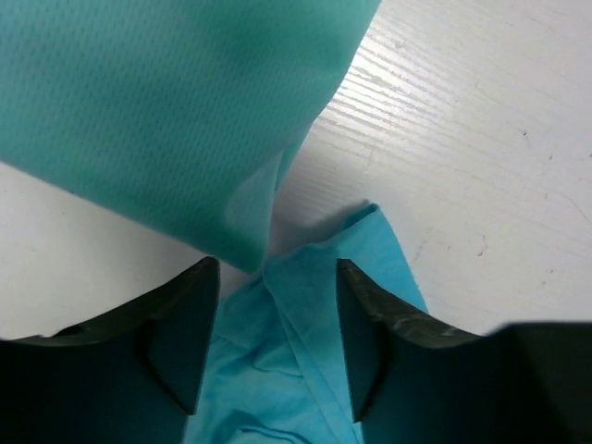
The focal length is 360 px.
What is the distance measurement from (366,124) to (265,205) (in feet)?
0.298

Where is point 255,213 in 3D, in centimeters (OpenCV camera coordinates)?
(-0.8, -0.3, 8.4)

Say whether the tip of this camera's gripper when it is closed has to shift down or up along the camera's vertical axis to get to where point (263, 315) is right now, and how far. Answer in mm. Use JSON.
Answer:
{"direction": "down", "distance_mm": 28}

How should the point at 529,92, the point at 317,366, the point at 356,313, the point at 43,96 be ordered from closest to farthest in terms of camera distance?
the point at 43,96 < the point at 356,313 < the point at 529,92 < the point at 317,366

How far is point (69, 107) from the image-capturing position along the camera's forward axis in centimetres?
6.7

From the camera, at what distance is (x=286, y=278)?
0.576ft

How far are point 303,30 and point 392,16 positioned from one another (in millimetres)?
93

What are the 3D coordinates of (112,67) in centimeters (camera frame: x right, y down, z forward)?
(-3.3, -2.9, 6.7)

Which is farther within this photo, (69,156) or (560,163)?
(560,163)

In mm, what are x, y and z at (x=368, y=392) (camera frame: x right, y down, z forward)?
(20, 41, 89)

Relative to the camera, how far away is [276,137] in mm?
79

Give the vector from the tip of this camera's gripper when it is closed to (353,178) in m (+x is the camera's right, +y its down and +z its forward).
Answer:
(0.035, -0.038, 0.017)

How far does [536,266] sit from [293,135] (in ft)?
0.566

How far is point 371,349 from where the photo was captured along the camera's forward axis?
86 millimetres

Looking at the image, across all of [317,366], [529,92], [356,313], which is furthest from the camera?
[317,366]

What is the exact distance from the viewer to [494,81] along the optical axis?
15.5 cm

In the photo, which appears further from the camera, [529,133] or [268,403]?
[268,403]

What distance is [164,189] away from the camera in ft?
0.244

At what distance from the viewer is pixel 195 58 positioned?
70 mm

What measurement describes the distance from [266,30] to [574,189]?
178 mm

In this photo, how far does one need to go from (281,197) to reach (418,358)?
0.393 ft

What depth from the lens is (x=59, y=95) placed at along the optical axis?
66 millimetres

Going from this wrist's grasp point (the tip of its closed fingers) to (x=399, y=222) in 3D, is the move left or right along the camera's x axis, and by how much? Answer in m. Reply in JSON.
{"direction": "right", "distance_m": 0.058}

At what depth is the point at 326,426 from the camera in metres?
0.204

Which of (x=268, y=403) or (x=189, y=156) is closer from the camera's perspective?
(x=189, y=156)

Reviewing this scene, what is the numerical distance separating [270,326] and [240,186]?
12.0 cm

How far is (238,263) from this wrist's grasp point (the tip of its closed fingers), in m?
0.062
